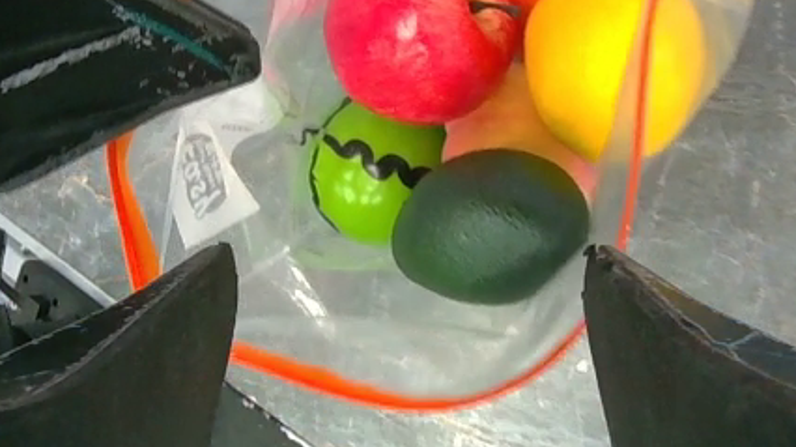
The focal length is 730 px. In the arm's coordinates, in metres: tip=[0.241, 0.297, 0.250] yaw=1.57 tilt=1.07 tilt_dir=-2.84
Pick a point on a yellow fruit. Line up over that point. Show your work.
Yellow fruit: at (580, 34)
Spot straight below the gripper: (566, 253)
Offset right in the picture ≈ 0.005 m
Offset up in the picture ≈ 0.077 m
Picture right, in the arm's axes = (cos(yaw), sin(yaw)) = (cos(1.57), sin(1.57)) = (0.001, 1.000)
Picture up, in the arm's axes = (-sin(yaw), cos(yaw)) = (-1.000, 0.001)
Move = offset right × picture right + offset up × picture up = 0.005 × (0.001, 1.000) + 0.077 × (-1.000, 0.001) = (-0.077, 0.005) m
Goal = tip + move = (0.241, 0.297) + (-0.077, 0.005) = (0.164, 0.302) m
Distance to move = √((-0.077)² + 0.005²) = 0.077 m
Lined up already (within 0.02 m)? 0.077 ≥ 0.02, so no
